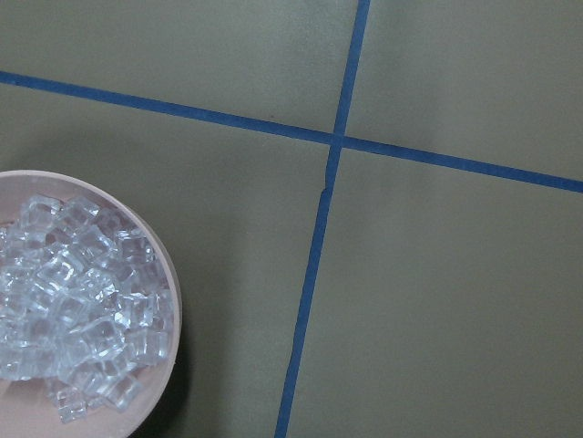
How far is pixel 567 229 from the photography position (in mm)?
376

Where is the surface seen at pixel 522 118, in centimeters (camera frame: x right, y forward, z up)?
(20.4, 37.4, 8.8)

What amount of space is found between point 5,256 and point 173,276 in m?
0.141

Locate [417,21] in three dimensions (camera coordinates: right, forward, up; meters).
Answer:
(0.111, 0.373, 0.174)

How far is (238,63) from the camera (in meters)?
0.372

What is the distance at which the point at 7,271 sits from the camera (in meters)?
0.316

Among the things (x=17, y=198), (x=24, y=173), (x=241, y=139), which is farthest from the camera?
(x=241, y=139)

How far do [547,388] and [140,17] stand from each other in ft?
1.610

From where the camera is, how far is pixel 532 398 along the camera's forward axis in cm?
37.8

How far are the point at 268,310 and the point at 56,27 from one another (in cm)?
31.3

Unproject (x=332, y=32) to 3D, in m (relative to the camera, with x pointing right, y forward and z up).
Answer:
(0.035, 0.372, 0.164)

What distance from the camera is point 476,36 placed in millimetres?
373

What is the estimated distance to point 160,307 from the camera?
0.320 meters

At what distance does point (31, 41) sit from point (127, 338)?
0.901 ft

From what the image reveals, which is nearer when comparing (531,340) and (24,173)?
(24,173)

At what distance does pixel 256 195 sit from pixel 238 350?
13.9cm

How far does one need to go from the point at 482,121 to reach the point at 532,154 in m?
0.054

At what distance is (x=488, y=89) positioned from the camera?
1.226ft

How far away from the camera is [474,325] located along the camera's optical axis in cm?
37.7

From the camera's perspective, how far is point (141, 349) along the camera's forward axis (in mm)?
318

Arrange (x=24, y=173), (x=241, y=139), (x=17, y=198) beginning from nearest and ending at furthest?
(x=24, y=173) → (x=17, y=198) → (x=241, y=139)

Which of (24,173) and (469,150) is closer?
(24,173)

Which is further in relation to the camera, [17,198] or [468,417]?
[468,417]
